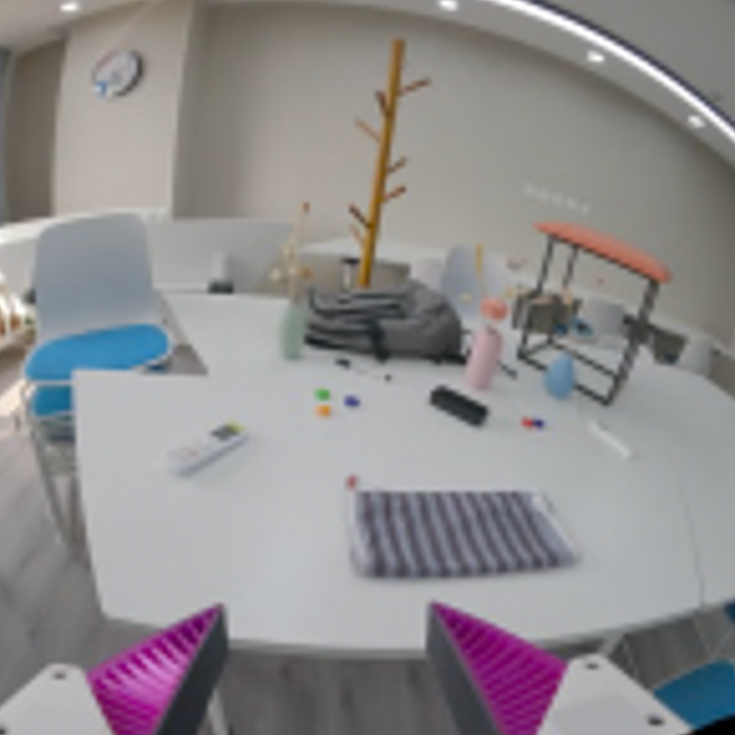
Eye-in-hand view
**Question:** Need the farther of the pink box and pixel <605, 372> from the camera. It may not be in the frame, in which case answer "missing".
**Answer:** missing

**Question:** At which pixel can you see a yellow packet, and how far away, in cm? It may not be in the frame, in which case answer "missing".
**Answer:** missing

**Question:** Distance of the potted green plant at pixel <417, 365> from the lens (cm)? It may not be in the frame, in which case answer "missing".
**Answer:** missing

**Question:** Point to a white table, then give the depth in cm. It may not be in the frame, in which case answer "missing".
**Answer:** <271, 580>, 49 centimeters

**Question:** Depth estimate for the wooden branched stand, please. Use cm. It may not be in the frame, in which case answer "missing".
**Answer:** 152

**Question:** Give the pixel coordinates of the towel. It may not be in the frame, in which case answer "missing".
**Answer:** <458, 529>

